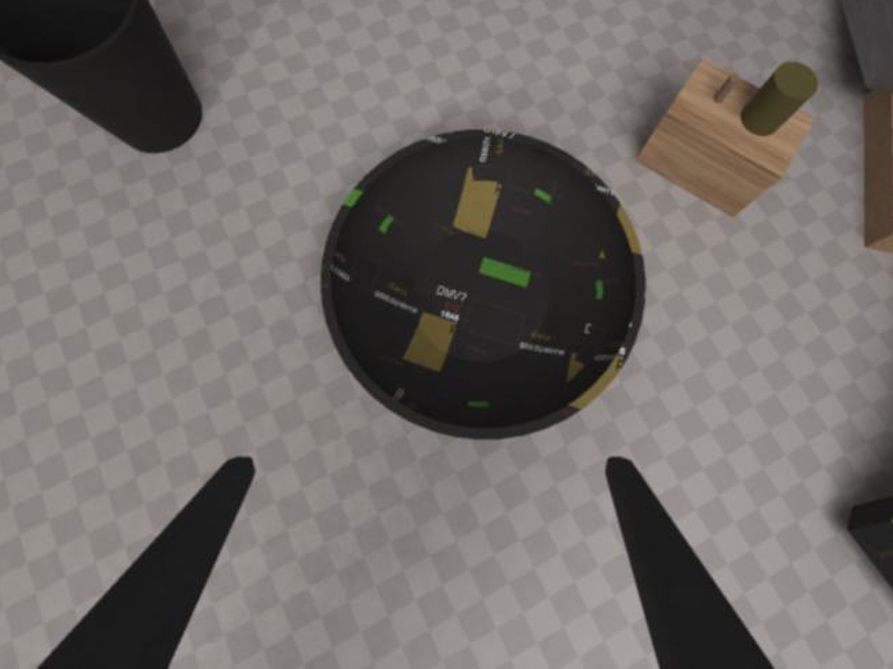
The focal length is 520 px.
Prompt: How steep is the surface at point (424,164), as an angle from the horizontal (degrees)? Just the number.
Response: 61

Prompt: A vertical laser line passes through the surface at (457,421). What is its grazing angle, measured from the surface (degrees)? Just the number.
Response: 25

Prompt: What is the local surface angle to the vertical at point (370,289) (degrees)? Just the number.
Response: 48

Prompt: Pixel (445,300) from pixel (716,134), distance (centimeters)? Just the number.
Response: 16

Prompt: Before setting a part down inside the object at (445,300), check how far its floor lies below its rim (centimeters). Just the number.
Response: 4

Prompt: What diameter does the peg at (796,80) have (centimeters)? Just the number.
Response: 2

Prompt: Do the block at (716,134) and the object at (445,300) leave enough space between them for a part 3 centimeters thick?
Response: yes

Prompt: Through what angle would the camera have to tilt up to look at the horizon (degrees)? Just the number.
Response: 78

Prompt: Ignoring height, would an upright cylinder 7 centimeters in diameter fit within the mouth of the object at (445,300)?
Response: yes

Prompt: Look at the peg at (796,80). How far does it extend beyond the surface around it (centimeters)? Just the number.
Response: 3

